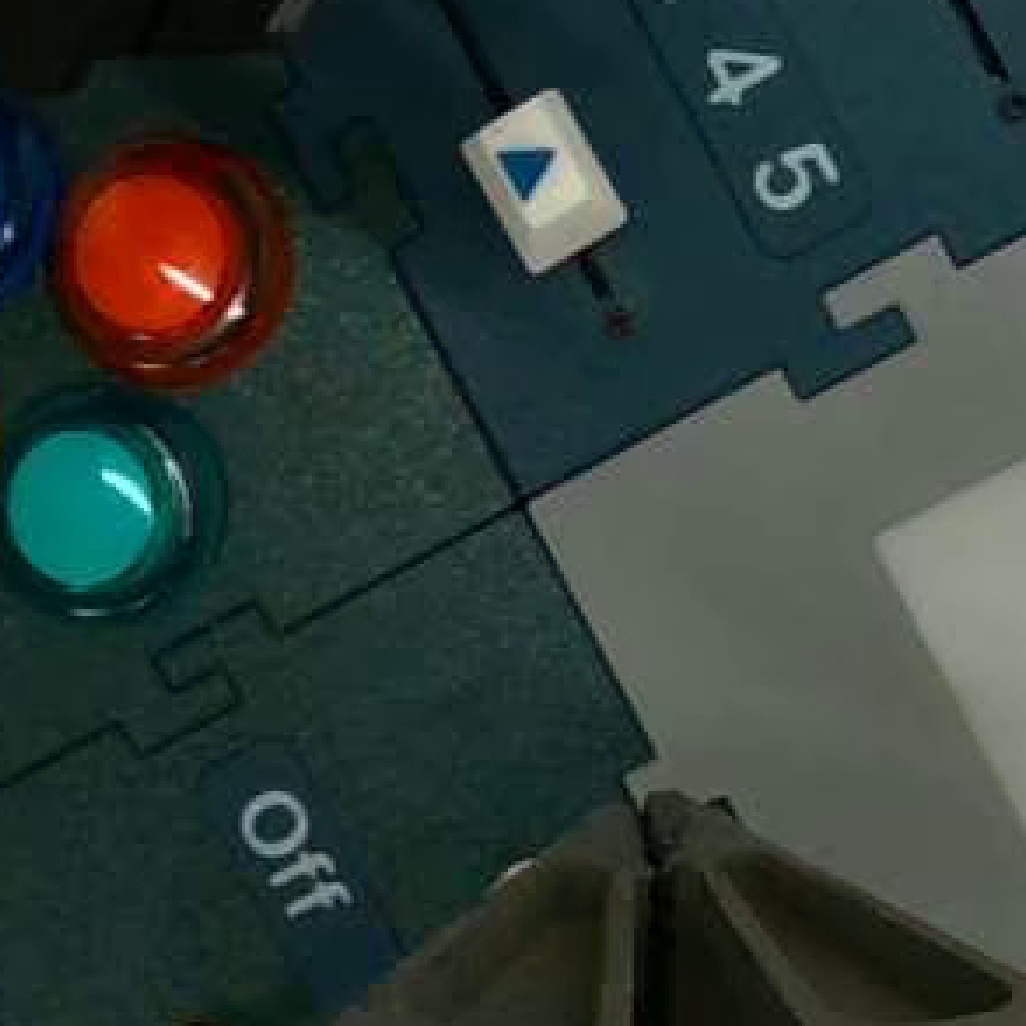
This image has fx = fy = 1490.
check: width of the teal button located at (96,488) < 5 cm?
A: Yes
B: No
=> A
